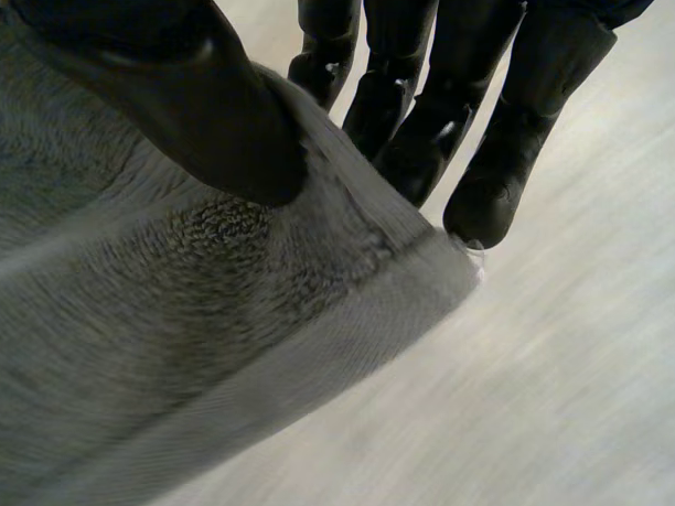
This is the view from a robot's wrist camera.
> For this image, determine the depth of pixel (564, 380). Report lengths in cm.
55.2 centimetres
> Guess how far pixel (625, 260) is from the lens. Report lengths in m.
0.606 metres
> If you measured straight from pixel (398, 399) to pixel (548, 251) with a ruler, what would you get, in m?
0.299 metres
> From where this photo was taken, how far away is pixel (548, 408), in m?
0.540 metres
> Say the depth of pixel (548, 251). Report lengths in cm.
61.5 centimetres
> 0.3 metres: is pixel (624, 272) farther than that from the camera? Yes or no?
yes
